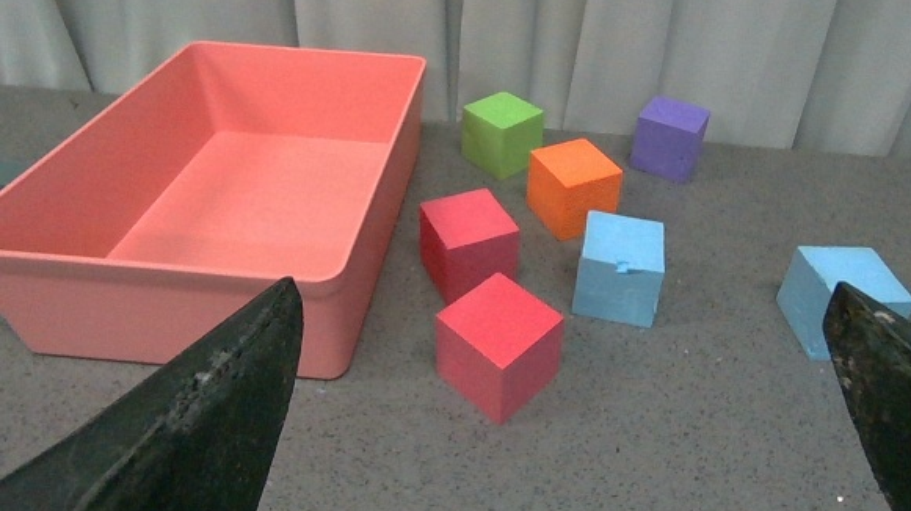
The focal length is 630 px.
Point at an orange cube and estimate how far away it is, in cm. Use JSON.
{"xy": [573, 179], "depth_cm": 53.3}
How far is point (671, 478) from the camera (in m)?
0.37
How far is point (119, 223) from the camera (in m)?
0.52
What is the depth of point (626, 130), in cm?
72.9
